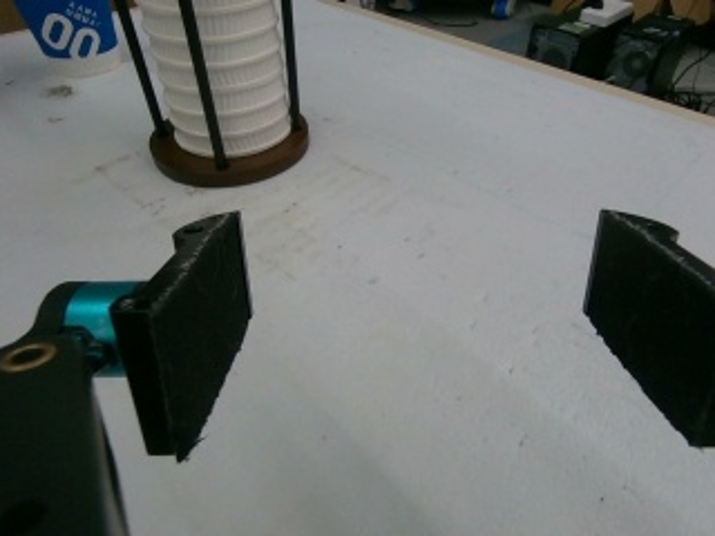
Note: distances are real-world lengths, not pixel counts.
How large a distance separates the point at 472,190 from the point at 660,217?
11.2cm

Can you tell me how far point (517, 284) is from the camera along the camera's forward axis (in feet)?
0.790

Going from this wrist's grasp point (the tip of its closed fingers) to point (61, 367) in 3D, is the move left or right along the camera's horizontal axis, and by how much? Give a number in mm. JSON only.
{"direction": "left", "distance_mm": 54}

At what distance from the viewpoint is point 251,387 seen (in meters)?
0.201

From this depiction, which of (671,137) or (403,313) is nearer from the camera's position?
(403,313)

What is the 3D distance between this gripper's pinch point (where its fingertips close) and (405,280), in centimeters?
13.4

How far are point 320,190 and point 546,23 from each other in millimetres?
1546

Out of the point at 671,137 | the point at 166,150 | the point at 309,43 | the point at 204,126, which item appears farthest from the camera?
the point at 309,43

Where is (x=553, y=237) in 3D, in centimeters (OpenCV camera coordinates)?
(11.0, -1.7, 26.8)

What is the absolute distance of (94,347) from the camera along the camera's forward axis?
8.0cm

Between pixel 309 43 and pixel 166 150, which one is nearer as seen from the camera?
pixel 166 150

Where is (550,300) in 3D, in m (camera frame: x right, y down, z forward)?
(0.094, 0.016, 0.233)

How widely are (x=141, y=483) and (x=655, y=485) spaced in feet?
0.595

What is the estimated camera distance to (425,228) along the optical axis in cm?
27.5

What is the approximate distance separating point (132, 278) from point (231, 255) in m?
0.167

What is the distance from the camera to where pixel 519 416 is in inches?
7.38

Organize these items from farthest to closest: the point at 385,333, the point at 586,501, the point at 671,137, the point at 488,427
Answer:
the point at 671,137, the point at 385,333, the point at 488,427, the point at 586,501

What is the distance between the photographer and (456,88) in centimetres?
41.8

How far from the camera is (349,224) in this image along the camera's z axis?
28.0 centimetres

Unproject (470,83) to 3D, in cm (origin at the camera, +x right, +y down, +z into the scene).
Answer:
(10.0, -16.4, 42.5)

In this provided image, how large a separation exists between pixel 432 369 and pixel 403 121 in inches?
8.99

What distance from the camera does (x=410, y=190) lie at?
0.303m

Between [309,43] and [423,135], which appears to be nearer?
[423,135]

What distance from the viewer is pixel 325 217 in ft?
0.930

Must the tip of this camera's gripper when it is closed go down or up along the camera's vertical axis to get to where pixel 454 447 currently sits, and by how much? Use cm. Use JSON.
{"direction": "down", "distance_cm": 6.1}

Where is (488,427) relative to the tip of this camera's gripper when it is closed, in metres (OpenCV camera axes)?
(0.036, 0.055, 0.073)

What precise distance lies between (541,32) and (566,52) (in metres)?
0.108
